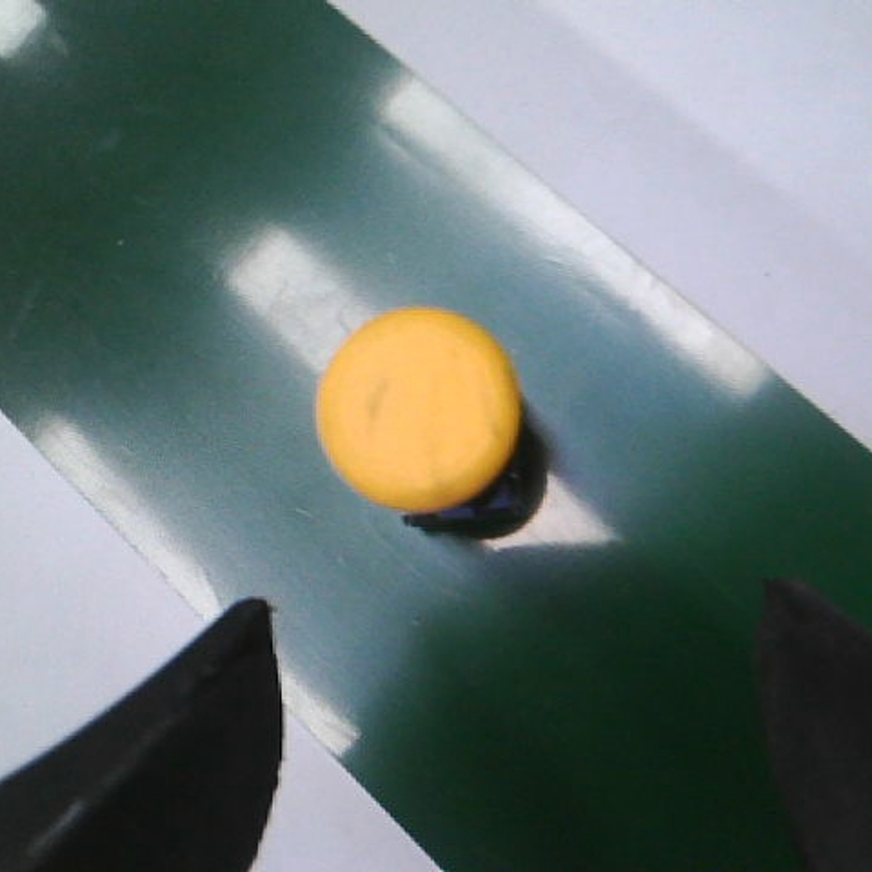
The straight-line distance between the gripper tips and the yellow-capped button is 4cm.
